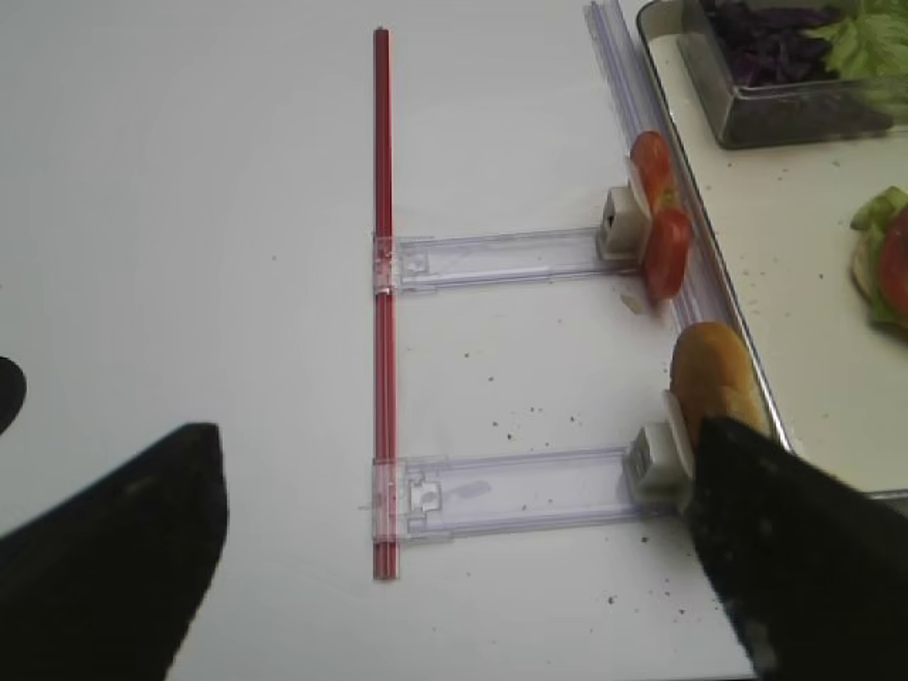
Prompt: How far do I shift left or right to line up with the tomato slice near (670, 234)?
1) right 4.2 in 2) left 4.2 in
Response: 1

Prompt: left/right distance from the fingertips to the red strip
1) right 1.4 in 2) left 1.4 in
Response: 2

Prompt: How far must the arm move sideways so the gripper is aligned with the tray near (781, 205)?
1) left 7.7 in 2) right 7.7 in
Response: 2

Prompt: Along the approach vector, what's the offset from the TCP to the red strip?
1) 2.0 in 2) 4.2 in 3) 1.0 in 4) 8.7 in
Response: 4

Prompt: Would moving the gripper 6.6 in in its pointing direction leave it still before the tray near (781, 205)?
1) No 2) Yes
Response: 2

